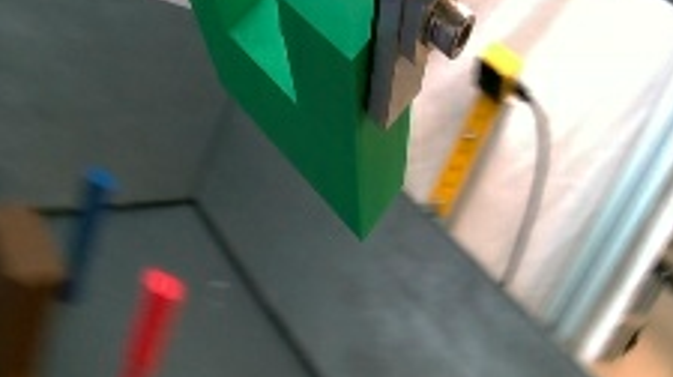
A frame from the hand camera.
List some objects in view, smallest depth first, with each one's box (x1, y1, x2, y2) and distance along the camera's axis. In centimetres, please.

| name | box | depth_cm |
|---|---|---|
| blue peg | [60, 168, 117, 302] | 38.8 |
| black plastic part | [476, 60, 505, 102] | 57.7 |

